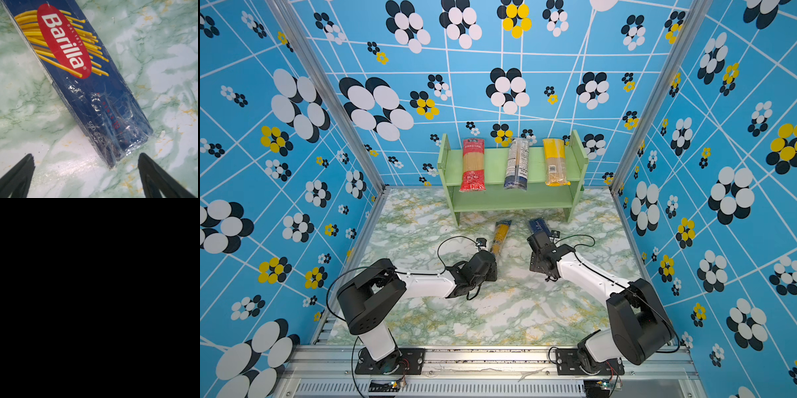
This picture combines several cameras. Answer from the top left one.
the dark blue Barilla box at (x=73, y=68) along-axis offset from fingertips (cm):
5
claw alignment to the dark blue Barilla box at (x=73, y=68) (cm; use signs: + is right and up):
[-1, +6]
